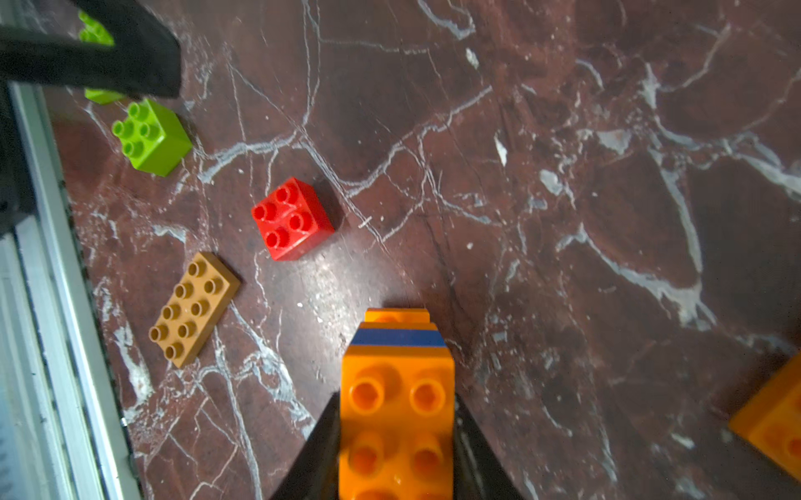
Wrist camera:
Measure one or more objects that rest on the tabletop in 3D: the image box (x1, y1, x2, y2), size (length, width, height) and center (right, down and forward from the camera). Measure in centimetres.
1. red toy brick: [252, 178, 334, 261]; [3.4, 3.4, 2.4]; [-5.7, -1.4, 15.6] cm

